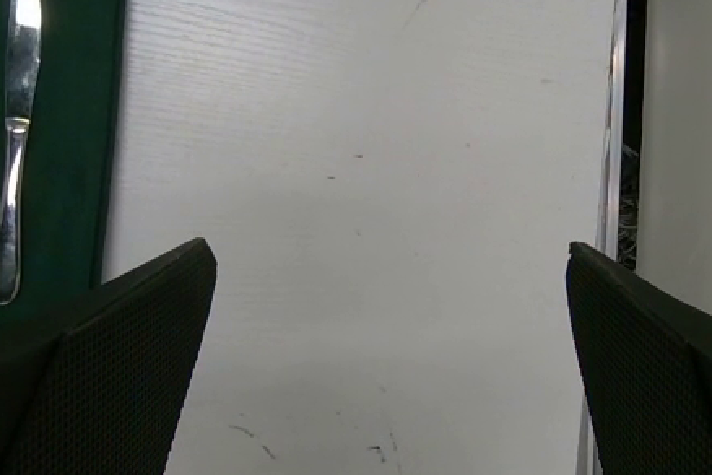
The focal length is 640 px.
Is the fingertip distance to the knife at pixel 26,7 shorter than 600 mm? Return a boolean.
True

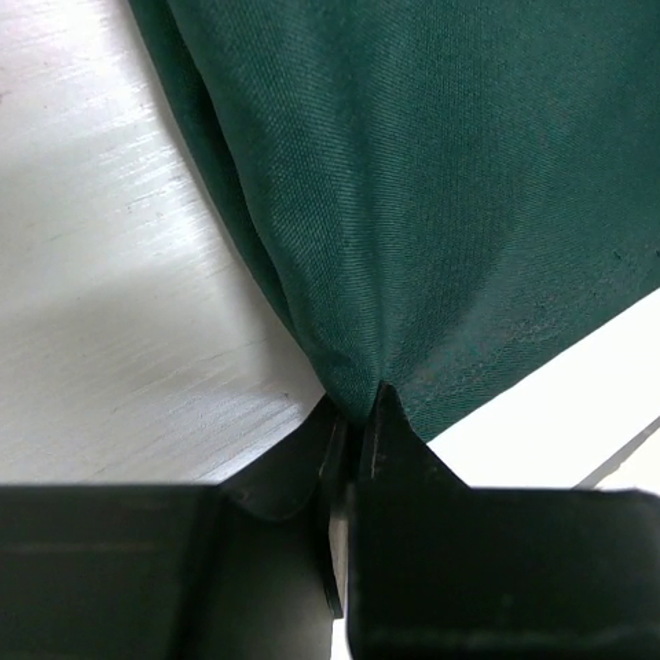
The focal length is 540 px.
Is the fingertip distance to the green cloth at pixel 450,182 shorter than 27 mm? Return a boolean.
False

